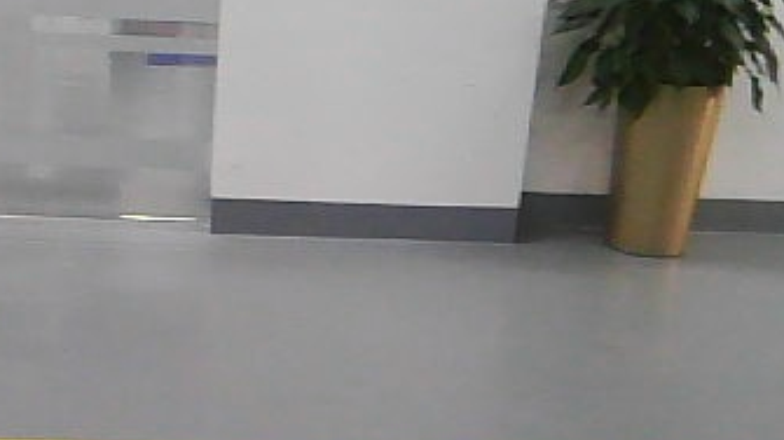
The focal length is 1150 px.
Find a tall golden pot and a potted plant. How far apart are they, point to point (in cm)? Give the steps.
Tall golden pot: at (661, 157), depth: about 344.9 cm
Potted plant: at (677, 17), depth: about 324.8 cm
Offset across the image: about 38.2 cm
Depth offset = 344.9 - 324.8 = 20.1 cm
Straight-line distance = sqrt(offset across the image^2 + depth offset^2) = sqrt(38.2^2 + 20.1^2) = 43.2 cm
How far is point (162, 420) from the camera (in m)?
2.30
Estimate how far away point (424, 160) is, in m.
3.52
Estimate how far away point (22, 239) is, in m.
3.36
